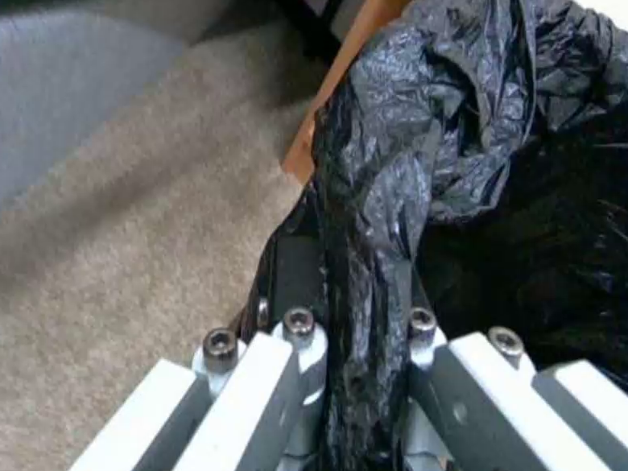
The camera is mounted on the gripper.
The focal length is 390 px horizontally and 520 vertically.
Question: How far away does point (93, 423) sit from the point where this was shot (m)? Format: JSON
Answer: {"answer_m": 0.320}

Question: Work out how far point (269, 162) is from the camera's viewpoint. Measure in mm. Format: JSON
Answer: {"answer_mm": 603}

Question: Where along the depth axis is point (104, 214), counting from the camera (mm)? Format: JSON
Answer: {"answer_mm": 409}

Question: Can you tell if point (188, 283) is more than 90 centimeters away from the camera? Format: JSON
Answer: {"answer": false}

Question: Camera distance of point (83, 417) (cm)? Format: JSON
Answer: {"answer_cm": 31.7}

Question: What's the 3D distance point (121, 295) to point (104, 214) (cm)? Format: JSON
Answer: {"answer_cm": 7.5}

